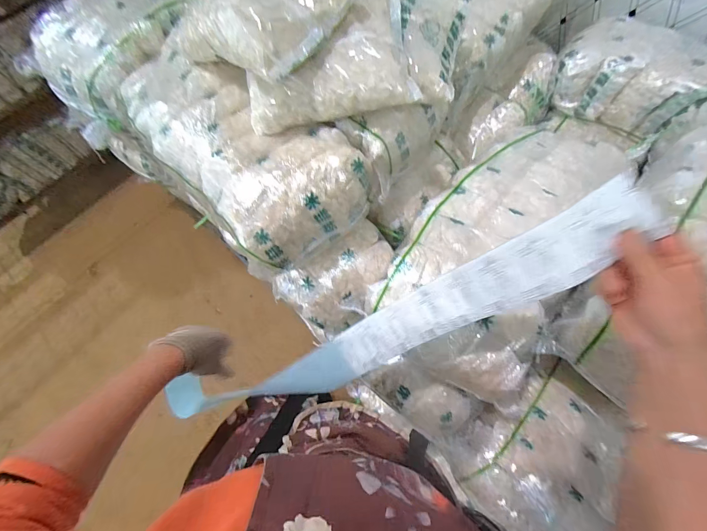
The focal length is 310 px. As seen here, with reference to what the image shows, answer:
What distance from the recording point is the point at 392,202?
2.485 ft

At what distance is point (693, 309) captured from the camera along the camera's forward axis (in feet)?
0.85

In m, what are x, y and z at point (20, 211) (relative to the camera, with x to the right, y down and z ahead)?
(-1.565, -0.251, 1.473)

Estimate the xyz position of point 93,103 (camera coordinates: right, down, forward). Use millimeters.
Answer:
(-626, -390, 757)

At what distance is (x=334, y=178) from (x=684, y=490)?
1.794 feet

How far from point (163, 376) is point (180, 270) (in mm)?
1273

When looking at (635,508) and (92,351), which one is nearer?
(635,508)

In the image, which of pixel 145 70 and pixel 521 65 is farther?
pixel 521 65

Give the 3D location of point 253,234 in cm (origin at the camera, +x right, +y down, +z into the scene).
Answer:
(-17.9, -5.6, 56.0)

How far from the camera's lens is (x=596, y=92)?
817 mm

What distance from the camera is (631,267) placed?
286mm

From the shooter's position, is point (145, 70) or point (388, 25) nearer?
point (388, 25)

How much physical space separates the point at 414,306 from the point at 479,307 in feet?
0.29

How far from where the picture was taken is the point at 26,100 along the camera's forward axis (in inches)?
46.49

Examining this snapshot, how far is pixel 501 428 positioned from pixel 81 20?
1332 millimetres

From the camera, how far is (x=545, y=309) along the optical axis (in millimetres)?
523

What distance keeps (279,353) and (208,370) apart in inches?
36.55

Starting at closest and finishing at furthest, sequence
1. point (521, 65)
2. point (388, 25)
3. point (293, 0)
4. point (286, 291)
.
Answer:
point (293, 0)
point (388, 25)
point (286, 291)
point (521, 65)

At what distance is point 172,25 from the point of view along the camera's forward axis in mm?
743

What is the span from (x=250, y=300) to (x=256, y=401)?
881mm

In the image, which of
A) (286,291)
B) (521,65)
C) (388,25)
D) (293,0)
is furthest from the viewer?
(521,65)

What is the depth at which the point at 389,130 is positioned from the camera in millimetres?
614

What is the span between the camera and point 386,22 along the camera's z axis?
1.862ft
